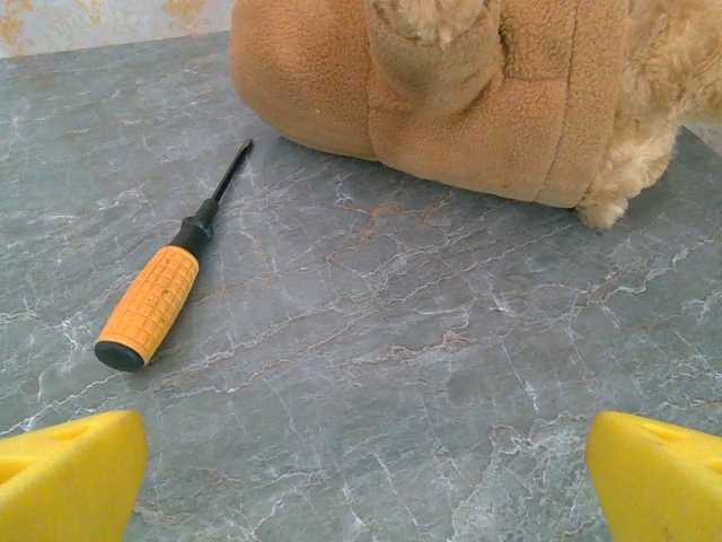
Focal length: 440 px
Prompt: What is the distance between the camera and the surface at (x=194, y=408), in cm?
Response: Roughly 16.8 cm.

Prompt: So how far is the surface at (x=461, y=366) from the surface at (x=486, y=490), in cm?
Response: Roughly 4.6 cm.

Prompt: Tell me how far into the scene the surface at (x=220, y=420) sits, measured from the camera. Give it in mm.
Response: Roughly 165 mm.

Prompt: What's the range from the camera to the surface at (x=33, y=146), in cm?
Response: Roughly 28.3 cm.

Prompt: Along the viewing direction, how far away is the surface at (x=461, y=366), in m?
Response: Roughly 0.176 m.

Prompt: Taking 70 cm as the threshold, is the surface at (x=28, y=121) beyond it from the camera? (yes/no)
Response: No.

